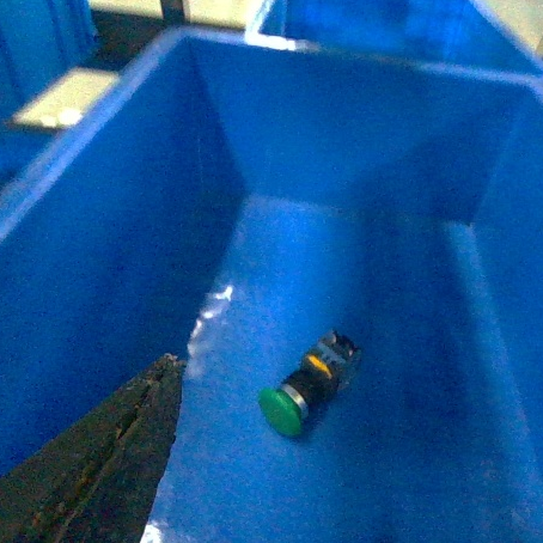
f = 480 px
[request] So how long's the green button? Answer in a sentence.
[reply] It comes to about 38 mm.
[request] how far away is the blue bin at pixel column 260, row 199 from the camera in this shot
Tell me briefly.
[reply] 510 mm, roughly.
[request] Pick the nearer of the blue container at pixel column 340, row 13 and the green button. Tell me briefly.
[reply] the green button
